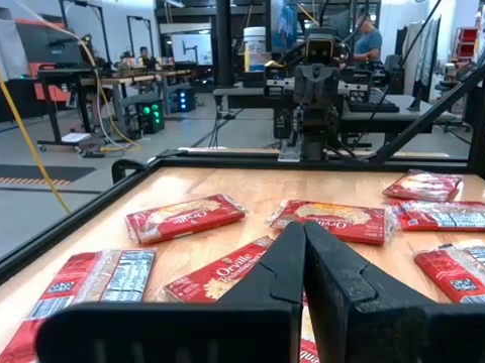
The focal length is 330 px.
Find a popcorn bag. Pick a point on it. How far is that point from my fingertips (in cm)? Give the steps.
Where the fingertips would meet: at (304, 242), depth ≈ 11.0 cm
Popcorn bag: at (163, 223), depth ≈ 48.0 cm
Forward = object depth - fingertip depth = 48.0 - 11.0 = 37.0 cm
Right of the fingertips ≈ -17.3 cm
Down from the fingertips ≈ 3.8 cm
Straight-line distance = √(forward² + right² + down²) = √(37.0² + (-17.3)² + 3.8²) = 41.0 cm
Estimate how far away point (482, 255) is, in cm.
40.0
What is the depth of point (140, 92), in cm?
483.5
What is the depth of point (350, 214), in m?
0.50
